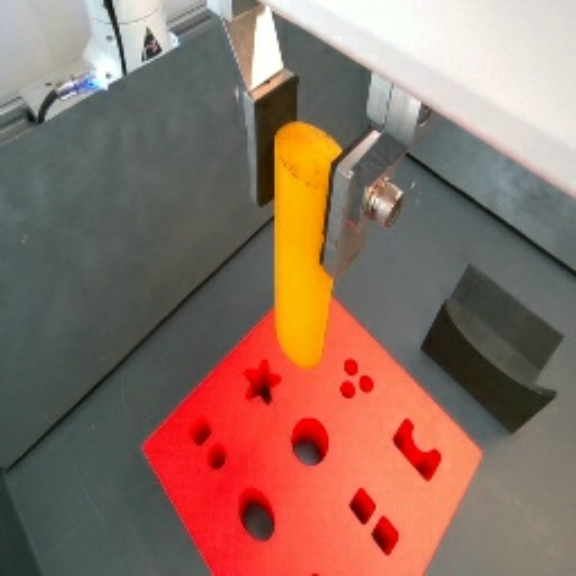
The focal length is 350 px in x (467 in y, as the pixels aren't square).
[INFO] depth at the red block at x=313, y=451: 37.5 centimetres.
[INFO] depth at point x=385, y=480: 31.8 centimetres.
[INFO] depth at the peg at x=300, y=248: 15.5 centimetres.
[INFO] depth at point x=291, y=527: 30.0 centimetres.
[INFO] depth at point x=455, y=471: 32.3 centimetres.
